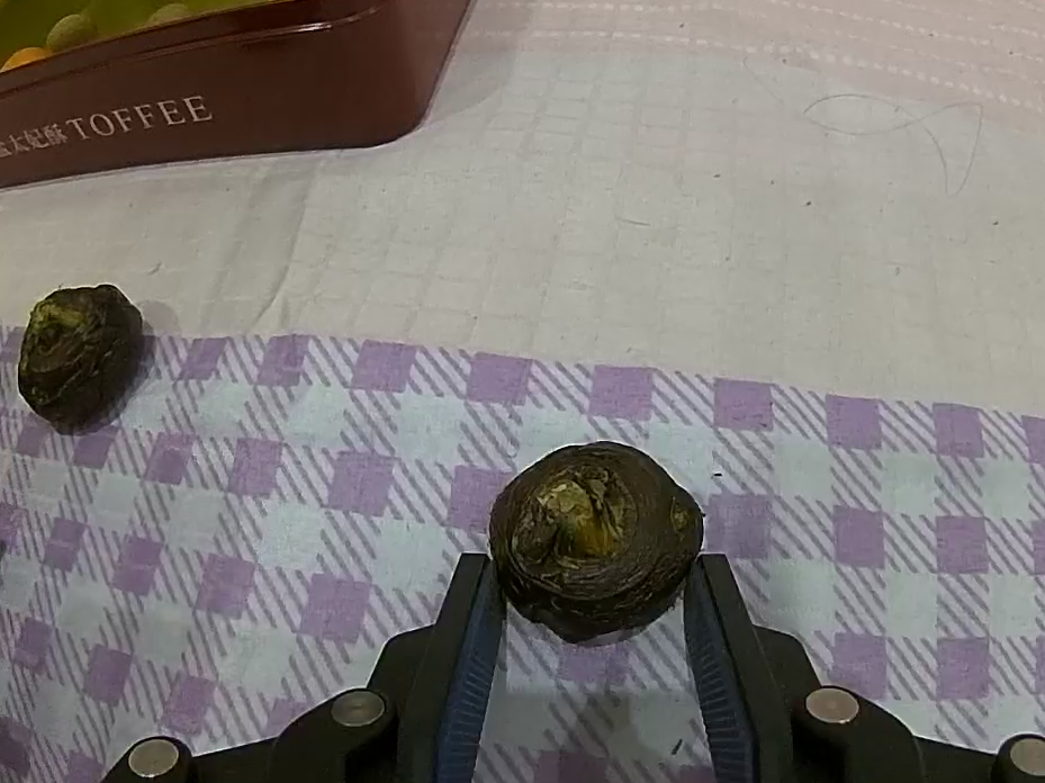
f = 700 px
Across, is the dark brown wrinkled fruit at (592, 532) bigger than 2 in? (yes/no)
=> no
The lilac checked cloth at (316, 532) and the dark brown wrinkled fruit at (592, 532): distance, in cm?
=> 6.0 cm
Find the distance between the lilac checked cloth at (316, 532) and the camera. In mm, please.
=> 133 mm
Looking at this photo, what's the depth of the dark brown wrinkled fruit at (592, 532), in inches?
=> 4.4 in
